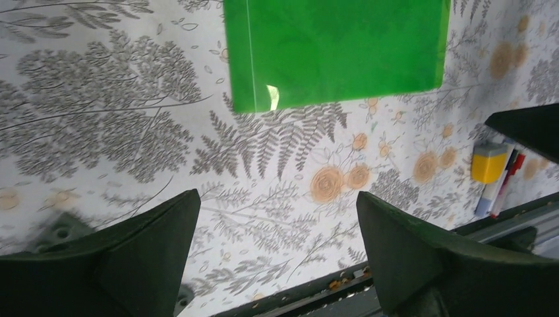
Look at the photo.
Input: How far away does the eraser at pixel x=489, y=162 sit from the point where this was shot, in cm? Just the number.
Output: 37
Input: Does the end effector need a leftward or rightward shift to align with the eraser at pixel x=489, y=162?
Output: right
